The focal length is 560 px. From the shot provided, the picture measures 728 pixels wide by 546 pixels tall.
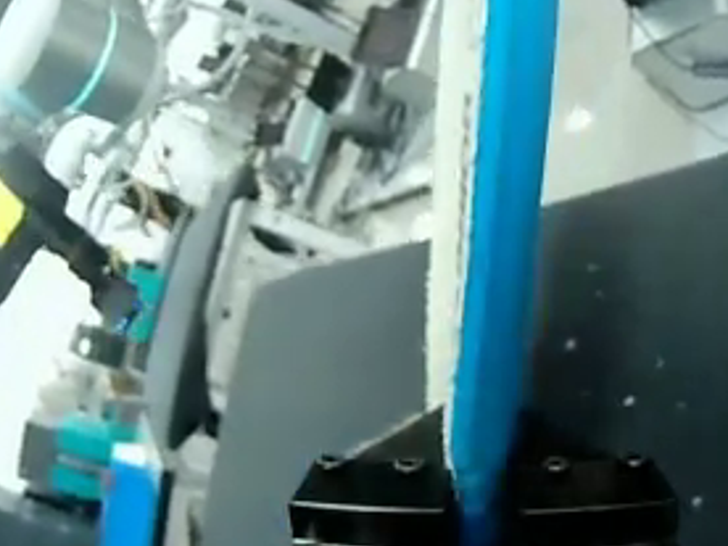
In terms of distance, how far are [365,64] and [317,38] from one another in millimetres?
308

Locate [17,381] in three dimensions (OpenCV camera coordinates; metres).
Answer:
(-3.280, 1.068, 4.412)

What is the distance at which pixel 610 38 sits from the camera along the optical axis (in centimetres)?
133.0

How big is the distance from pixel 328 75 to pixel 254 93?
1788 mm

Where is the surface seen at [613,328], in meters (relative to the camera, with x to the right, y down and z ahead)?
(0.090, 0.022, 0.189)

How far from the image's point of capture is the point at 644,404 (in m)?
0.166

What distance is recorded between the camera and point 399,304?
1.143ft

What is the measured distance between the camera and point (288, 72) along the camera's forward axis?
12.980ft

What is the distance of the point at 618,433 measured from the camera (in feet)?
0.565

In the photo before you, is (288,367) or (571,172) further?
(571,172)

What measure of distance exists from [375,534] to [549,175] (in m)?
1.452

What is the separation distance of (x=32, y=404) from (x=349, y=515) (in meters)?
5.561

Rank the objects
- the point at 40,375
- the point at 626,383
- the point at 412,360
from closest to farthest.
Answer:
the point at 626,383 → the point at 412,360 → the point at 40,375

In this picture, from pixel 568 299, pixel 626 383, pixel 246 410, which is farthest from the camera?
pixel 246 410

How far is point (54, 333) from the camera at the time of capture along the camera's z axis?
4.591m

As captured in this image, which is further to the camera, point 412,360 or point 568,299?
point 412,360

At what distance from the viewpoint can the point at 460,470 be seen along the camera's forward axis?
0.255 ft

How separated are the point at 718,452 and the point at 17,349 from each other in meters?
5.485

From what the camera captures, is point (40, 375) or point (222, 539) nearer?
point (222, 539)

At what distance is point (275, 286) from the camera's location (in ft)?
2.098

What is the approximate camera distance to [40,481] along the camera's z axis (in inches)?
62.84

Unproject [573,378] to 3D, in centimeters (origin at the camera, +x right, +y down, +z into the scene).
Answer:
(7.8, 4.2, 19.9)

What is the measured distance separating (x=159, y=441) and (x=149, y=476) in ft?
0.344
